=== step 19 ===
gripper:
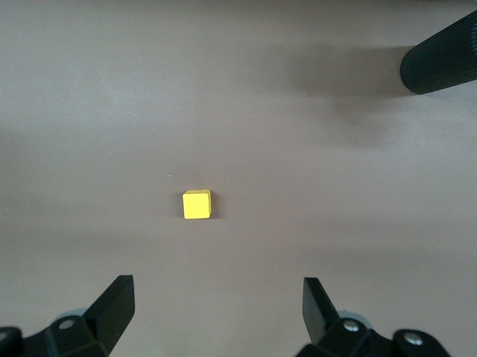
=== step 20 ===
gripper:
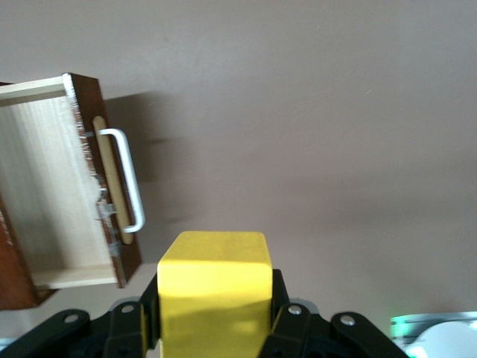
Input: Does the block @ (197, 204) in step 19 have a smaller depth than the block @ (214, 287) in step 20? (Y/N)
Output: N
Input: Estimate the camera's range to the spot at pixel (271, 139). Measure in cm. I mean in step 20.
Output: 55.6
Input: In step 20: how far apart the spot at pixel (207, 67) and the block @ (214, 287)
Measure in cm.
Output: 49.2
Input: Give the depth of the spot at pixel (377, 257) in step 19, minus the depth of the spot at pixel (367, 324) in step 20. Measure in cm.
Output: 51.3
